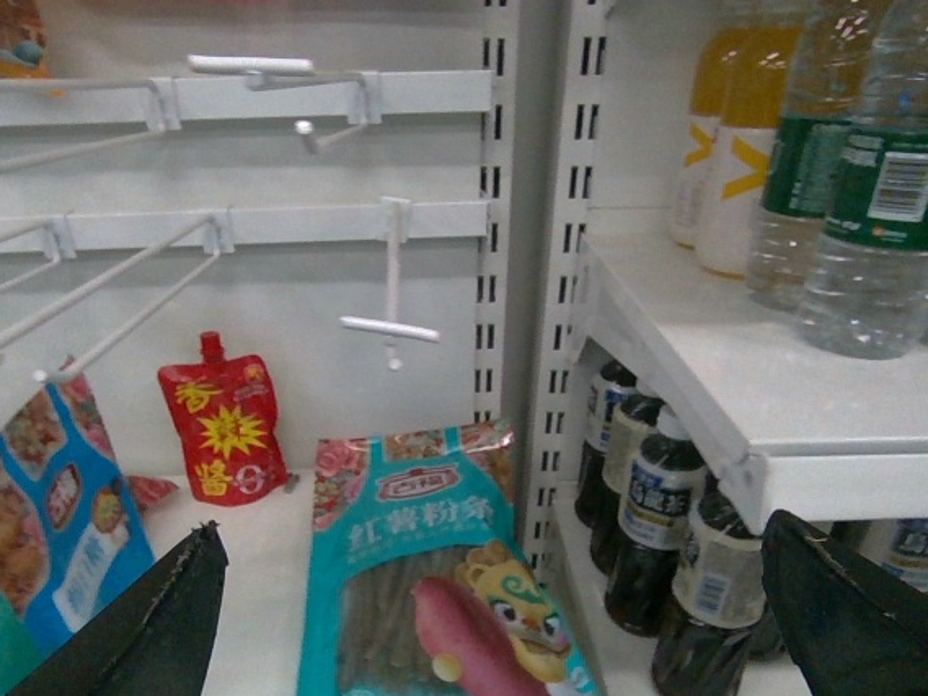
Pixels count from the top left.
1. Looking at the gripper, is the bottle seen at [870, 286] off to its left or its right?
Right.
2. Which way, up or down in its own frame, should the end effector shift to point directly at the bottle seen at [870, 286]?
The gripper should go down.
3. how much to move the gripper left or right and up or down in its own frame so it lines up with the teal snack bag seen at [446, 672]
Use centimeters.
Shift 0.3 cm right and 28.6 cm down.
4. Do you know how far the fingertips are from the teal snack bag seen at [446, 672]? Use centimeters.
Looks like 34.6 cm.
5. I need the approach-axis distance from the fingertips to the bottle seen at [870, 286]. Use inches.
9.7 in from the fingertips.
